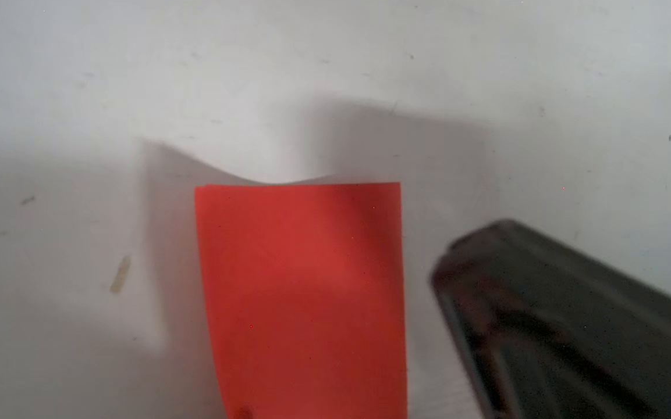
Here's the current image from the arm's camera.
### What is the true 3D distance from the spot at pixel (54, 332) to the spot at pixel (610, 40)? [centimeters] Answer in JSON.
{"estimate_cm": 24.5}

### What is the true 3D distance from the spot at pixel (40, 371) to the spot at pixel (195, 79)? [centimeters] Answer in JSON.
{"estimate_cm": 6.7}

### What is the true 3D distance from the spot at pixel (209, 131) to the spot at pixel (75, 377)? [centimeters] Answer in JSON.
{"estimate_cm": 5.8}

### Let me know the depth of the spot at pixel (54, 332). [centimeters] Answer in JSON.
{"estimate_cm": 6.8}

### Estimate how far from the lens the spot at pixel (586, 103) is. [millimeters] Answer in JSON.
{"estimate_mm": 198}

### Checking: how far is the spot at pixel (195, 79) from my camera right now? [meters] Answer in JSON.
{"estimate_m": 0.086}

